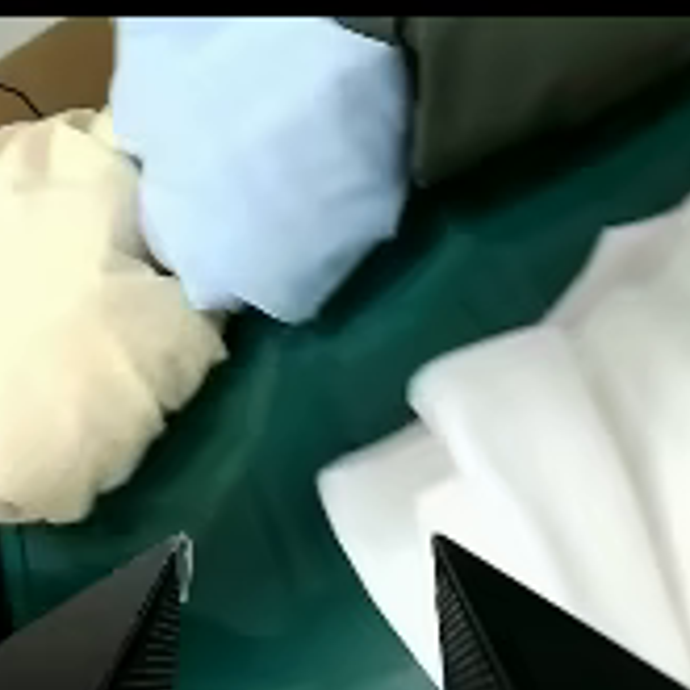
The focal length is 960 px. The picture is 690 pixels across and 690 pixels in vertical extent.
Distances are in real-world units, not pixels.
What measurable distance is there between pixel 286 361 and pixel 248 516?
0.223 feet

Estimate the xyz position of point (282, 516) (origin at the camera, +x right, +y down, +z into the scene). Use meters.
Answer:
(-0.025, 0.070, 0.385)

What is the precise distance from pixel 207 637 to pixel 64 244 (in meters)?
0.185

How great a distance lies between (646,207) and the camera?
343 millimetres

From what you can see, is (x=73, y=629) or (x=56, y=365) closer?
(x=73, y=629)

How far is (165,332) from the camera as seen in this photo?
1.351 feet

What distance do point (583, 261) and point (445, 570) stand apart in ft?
0.704

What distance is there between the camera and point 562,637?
0.124 metres

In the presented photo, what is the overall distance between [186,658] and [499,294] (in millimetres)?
195

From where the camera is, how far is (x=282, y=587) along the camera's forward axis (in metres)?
0.374

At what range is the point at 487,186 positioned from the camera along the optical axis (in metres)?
0.385

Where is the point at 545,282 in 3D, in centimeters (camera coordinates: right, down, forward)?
(7.1, -2.2, 35.2)

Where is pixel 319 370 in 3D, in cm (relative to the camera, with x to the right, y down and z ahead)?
(-1.0, 1.0, 39.8)

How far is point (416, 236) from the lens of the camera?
396 millimetres

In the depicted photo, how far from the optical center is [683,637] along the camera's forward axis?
28.1cm

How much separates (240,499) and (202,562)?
0.105ft

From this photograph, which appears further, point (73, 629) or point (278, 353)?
point (278, 353)

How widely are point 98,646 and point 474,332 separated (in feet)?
0.848

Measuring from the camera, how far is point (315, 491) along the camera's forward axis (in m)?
0.379

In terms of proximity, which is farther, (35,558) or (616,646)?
(35,558)

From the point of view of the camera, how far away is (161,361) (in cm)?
41.2
